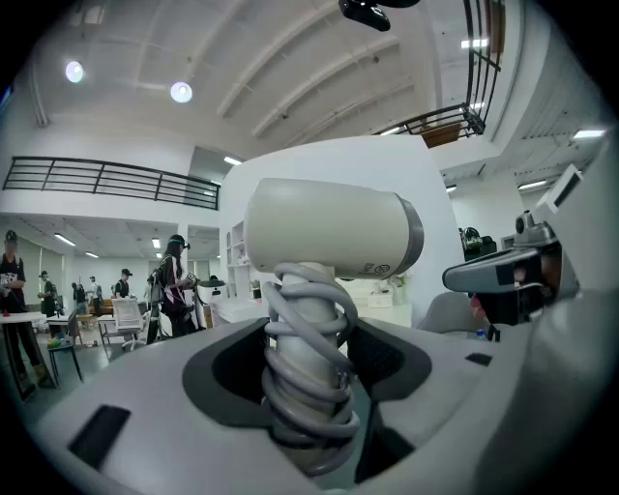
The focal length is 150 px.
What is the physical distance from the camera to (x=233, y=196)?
9.219 feet

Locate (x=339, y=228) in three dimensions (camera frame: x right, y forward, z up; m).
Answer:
(0.020, 0.093, 0.012)

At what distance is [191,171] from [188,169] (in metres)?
0.30

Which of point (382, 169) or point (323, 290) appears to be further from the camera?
point (382, 169)

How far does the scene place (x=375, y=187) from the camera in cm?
111.1

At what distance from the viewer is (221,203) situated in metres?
3.24

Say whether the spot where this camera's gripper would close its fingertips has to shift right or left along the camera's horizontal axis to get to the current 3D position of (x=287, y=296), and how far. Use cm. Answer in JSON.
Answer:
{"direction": "left", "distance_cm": 2.1}

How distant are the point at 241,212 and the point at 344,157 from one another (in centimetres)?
201.8

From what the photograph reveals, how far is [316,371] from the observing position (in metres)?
0.07

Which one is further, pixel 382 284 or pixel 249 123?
pixel 249 123

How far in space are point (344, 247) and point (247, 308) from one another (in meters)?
1.72

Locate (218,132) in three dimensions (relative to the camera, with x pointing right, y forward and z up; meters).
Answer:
(-2.756, 3.341, 3.511)

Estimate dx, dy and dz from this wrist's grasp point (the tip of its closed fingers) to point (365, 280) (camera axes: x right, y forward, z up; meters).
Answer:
(0.446, 1.004, -0.214)

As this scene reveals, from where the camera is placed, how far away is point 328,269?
9.8 cm

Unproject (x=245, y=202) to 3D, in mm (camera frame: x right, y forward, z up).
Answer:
(-1142, 2451, 817)

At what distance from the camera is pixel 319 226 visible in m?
0.09

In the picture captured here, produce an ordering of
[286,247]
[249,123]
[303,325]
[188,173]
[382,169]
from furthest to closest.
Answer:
[249,123], [188,173], [382,169], [286,247], [303,325]

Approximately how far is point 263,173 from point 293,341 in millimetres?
2552

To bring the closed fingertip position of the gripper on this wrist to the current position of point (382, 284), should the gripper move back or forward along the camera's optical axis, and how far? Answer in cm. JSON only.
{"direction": "forward", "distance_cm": 90.7}

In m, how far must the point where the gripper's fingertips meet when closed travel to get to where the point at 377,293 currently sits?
1.03

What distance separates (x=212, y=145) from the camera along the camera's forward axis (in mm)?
3298

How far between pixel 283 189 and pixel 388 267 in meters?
0.10

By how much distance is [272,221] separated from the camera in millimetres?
93

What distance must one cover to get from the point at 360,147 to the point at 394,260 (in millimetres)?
1544

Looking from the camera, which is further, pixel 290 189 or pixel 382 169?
pixel 382 169

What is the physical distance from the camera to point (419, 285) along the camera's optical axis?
2.888ft

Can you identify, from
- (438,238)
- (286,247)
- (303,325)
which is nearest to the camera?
(303,325)
